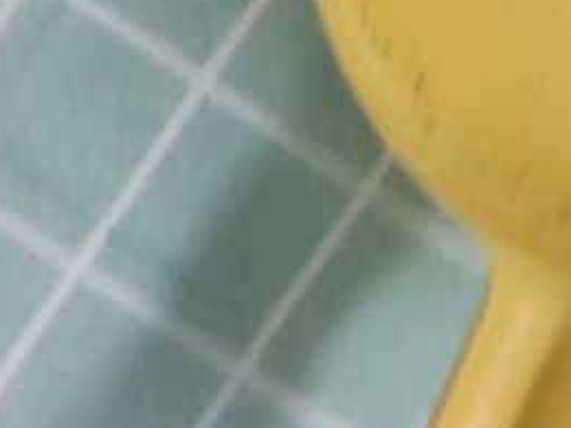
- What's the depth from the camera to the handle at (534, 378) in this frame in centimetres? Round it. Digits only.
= 26
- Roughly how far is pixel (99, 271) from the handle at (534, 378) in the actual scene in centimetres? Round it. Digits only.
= 9
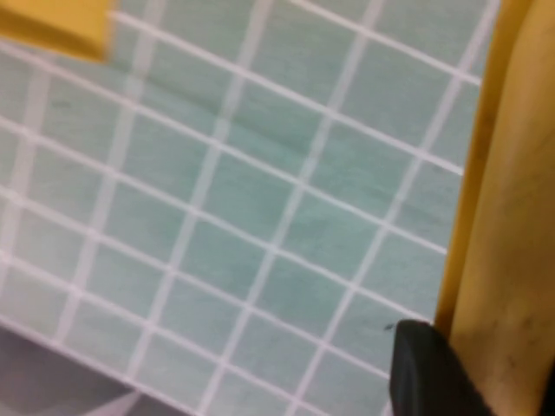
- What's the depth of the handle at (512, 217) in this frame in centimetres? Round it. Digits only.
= 9
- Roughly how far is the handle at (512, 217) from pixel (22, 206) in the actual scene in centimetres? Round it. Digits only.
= 28
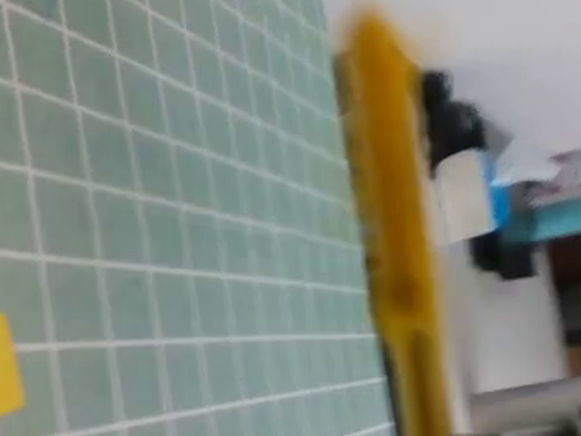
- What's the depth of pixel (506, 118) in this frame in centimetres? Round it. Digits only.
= 146
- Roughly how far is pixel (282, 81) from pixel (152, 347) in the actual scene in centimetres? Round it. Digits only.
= 37
